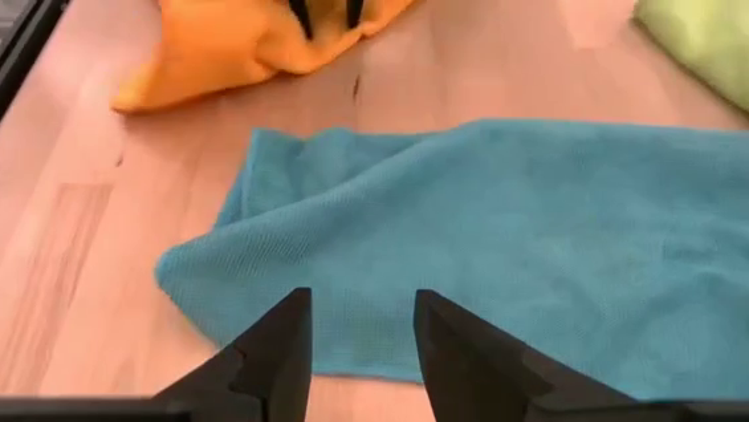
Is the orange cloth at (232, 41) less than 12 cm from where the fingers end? No
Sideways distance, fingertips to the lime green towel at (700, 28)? It's 22.5 cm right.
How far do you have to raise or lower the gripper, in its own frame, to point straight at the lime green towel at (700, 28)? The gripper should go 8.6 cm up.
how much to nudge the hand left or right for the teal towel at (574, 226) It comes to 11.4 cm right.
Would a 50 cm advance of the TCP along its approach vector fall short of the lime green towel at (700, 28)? No
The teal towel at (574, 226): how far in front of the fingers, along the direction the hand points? Looks like 11.3 cm.
